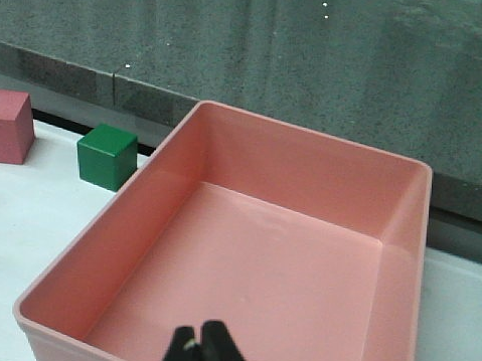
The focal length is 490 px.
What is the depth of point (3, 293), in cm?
43.7
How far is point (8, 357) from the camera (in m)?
0.390
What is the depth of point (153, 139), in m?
0.589
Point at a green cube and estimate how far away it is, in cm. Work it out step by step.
Pixel: (107, 152)
Endpoints: (97, 184), (115, 129)
Apparent span = sqrt((115 - 97)**2 + (184 - 129)**2) = 58 px
Actual span ~ 6.5 cm
Distance = focal length * actual span / apparent span = 490 * 6.5 / 58 = 54.9 cm
